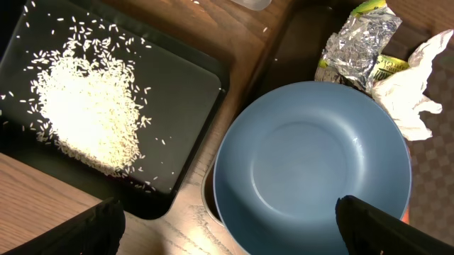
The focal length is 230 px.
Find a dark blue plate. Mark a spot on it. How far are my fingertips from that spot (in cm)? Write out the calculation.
Where the fingertips would meet: at (226, 209), depth ≈ 9.5 cm
Dark blue plate: at (313, 149), depth ≈ 27.7 cm
Forward = object depth - fingertip depth = 27.7 - 9.5 = 18.2 cm
Right of the fingertips ≈ 10.2 cm
Down from the fingertips ≈ -0.8 cm
Total distance = √(forward² + right² + down²) = √(18.2² + 10.2² + (-0.8)²) = 20.9 cm
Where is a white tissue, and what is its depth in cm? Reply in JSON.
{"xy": [398, 91], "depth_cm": 24.4}
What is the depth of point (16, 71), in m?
0.269
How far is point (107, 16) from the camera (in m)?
0.264
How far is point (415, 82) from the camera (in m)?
0.246
